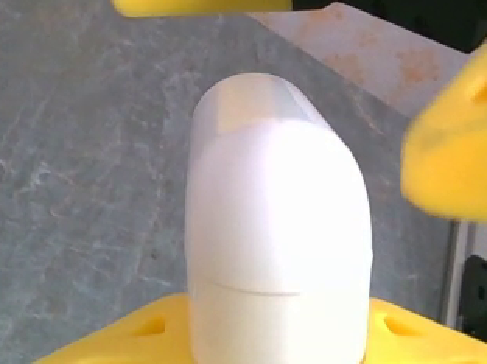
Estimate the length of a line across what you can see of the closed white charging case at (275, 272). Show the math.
Physical size ≈ 2.0 cm
Edge pixels: (187, 272), (371, 272)
Apparent size = 371 - 187 = 184 px
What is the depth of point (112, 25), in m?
0.603
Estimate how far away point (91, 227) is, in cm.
43.7
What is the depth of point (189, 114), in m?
0.565
